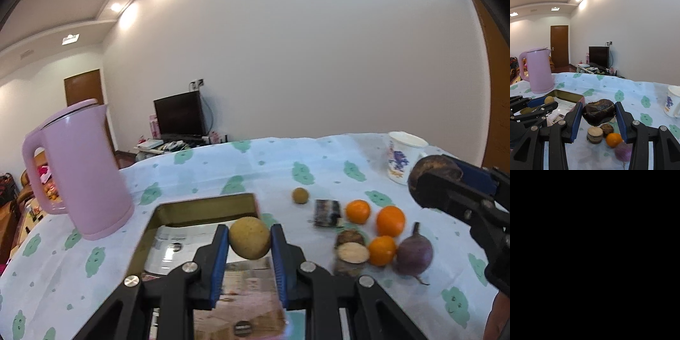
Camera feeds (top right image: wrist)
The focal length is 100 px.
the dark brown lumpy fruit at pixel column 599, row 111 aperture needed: 1.5 inches
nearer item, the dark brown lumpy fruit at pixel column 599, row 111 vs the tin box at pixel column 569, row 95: The dark brown lumpy fruit
